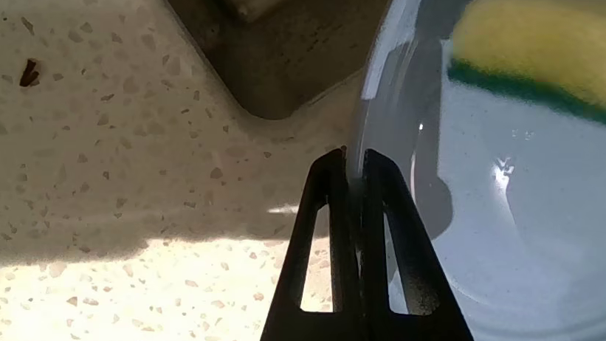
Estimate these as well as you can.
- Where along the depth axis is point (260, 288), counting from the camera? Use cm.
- The range from the camera to point (260, 288) is 16.4 cm.
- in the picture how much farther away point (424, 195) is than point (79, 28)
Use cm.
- The distance from the camera to point (424, 195) exceeds that to point (79, 28) by 2.8 cm.
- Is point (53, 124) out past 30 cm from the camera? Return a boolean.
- False
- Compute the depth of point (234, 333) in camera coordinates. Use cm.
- Point (234, 333) lies at roughly 16.9 cm from the camera.
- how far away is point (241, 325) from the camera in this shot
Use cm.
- From the lens, point (241, 325) is about 16.9 cm away.
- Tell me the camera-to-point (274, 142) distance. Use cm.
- Point (274, 142) has a depth from the camera of 15.0 cm.
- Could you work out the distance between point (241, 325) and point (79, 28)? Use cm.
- Taking depth into account, point (241, 325) and point (79, 28) are 10.9 cm apart.
